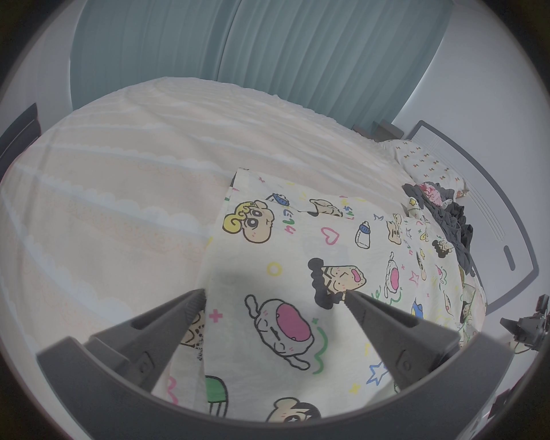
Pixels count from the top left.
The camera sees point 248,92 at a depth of 60 centimeters.
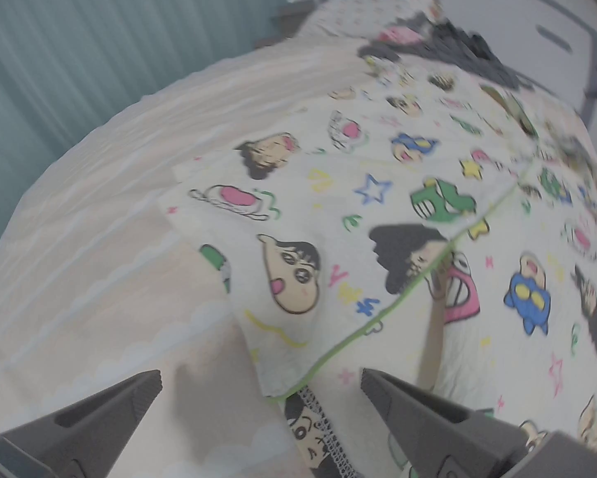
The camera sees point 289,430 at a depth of 8 centimeters.
